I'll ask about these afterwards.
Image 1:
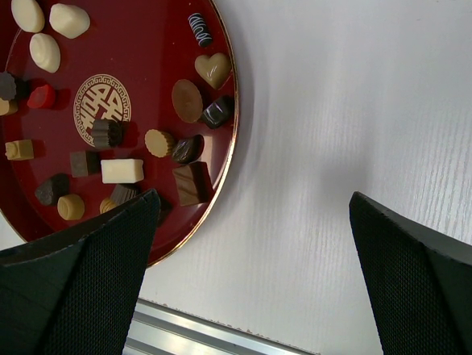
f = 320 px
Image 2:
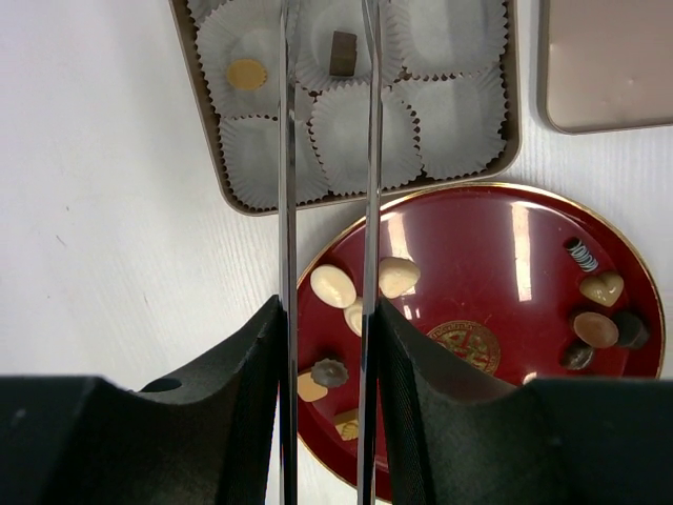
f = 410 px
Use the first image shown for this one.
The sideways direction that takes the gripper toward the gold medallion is left.
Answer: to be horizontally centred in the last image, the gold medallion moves left.
